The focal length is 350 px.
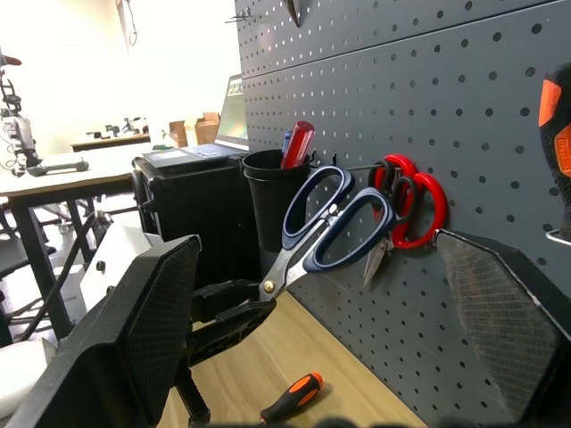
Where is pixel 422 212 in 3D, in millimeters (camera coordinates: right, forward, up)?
(123, 309, 1)

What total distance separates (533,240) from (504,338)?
19.9 centimetres

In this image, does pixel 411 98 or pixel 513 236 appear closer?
pixel 513 236

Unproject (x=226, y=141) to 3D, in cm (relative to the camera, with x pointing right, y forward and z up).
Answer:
(-16.9, 105.8, 21.9)

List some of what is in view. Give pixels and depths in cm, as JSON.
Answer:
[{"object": "small orange-and-black screwdriver", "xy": [292, 400], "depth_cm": 39.0}]

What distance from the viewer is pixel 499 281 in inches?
3.02

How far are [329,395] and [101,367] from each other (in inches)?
16.15

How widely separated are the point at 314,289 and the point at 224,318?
31.6 centimetres

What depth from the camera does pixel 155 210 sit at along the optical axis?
29.89 inches

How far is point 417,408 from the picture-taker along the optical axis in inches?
14.75

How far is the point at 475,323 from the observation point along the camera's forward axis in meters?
0.087

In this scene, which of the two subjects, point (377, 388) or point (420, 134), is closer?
point (420, 134)

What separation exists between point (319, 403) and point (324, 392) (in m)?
0.017

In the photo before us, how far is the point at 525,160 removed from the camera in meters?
0.230

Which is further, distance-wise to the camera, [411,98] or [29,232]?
[29,232]

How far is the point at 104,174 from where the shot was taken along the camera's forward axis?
117.6 cm

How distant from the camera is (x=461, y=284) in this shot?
93mm

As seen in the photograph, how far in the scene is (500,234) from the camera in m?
0.252
